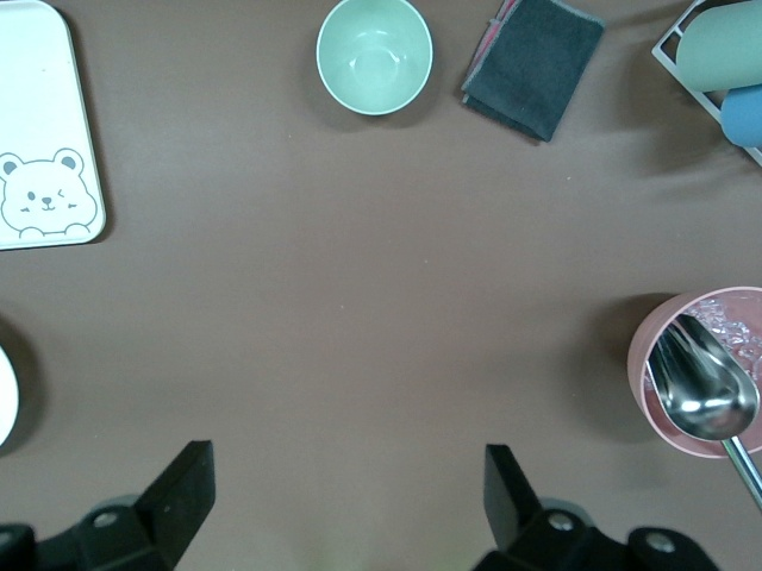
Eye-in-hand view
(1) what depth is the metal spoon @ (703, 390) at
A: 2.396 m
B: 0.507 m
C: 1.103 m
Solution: B
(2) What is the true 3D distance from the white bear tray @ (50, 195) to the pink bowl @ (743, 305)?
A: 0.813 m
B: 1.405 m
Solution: A
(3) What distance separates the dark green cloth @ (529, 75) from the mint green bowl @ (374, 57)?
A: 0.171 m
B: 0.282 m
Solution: A
